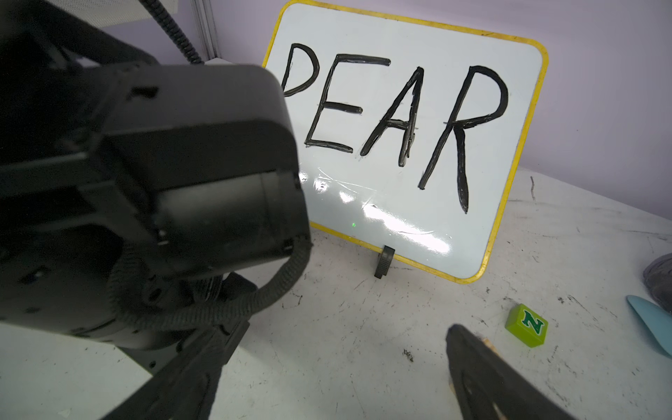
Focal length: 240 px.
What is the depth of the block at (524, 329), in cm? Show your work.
Physical span ~ 3.3 cm
Endpoints: (518, 338), (536, 313)
Apparent span = sqrt((536 - 518)**2 + (338 - 313)**2) = 31 px
Depth = focal length * physical span / apparent span = 240 * 3.3 / 31 = 25.5 cm
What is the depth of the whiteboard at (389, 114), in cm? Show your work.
Physical span ~ 27.9 cm
Endpoints: (352, 241), (418, 20)
Apparent span = sqrt((418 - 352)**2 + (241 - 20)**2) = 231 px
Depth = focal length * physical span / apparent span = 240 * 27.9 / 231 = 29.0 cm
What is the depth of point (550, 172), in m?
0.49
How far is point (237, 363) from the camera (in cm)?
22.6
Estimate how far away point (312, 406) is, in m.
0.21
